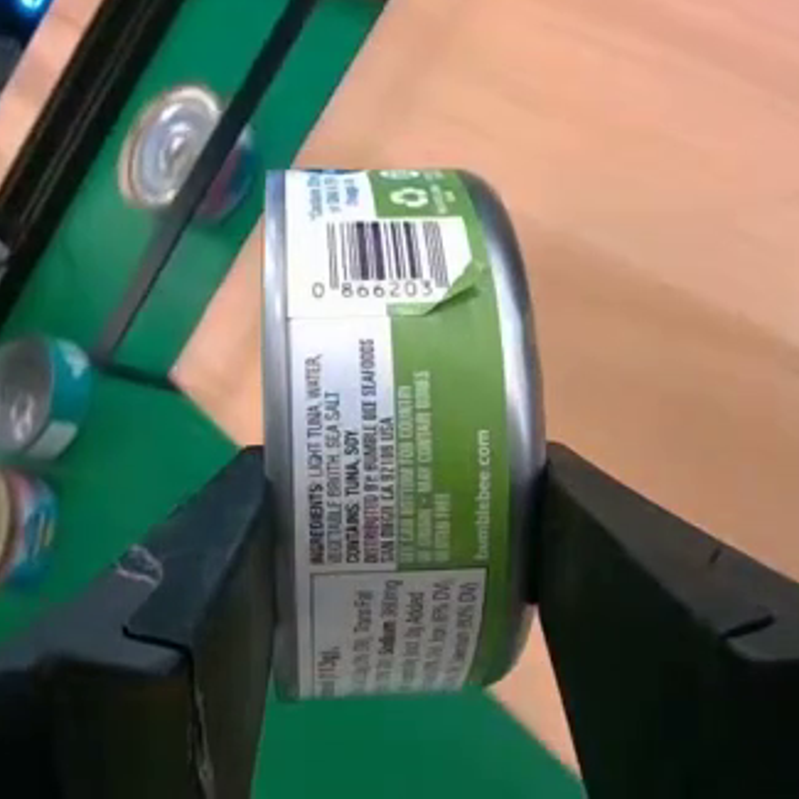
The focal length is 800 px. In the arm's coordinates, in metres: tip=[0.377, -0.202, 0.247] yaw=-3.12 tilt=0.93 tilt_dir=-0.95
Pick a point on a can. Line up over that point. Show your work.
Can: at (394, 416)
Where the gripper would land: (417, 487)
Offset right in the picture ≈ 0.008 m (measured in the arm's xy plane; from this camera angle, the point appears left of the landing spot)
Offset up in the picture ≈ 0.004 m
Picture right, in the arm's axes = (cos(yaw), sin(yaw)) = (cos(-3.12), sin(-3.12)) = (-1.000, -0.022)
Picture up, in the arm's axes = (-sin(yaw), cos(yaw)) = (0.022, -1.000)
Move = offset right × picture right + offset up × picture up = 0.008 × (-1.000, -0.022) + 0.004 × (0.022, -1.000) = (-0.008, -0.004) m
New position = tip + move = (0.377, -0.202) + (-0.008, -0.004) = (0.369, -0.206) m
Length of the move = √((-0.008)² + (-0.004)²) = 0.009 m
Already lined up (within 0.02 m)? 0.009 < 0.02, so yes
